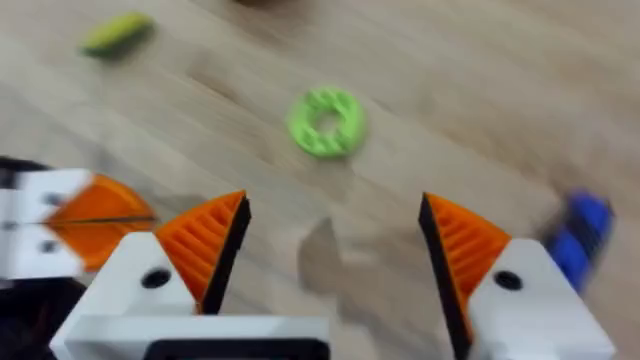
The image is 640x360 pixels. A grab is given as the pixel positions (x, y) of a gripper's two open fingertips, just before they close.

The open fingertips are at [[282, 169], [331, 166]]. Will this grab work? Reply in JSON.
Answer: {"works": false, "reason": "misses"}

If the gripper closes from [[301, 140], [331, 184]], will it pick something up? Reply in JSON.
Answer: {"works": false, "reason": "finger_hits_object"}

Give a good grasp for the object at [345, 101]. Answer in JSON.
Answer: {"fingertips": [[328, 124], [370, 115]]}

